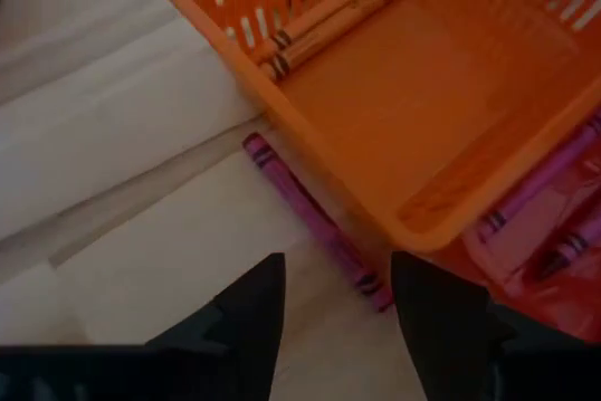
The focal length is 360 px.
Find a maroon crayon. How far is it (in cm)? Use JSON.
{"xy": [313, 223], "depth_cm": 13.4}
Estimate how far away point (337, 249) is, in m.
0.131
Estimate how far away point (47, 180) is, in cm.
13.7
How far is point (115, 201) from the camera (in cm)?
13.6
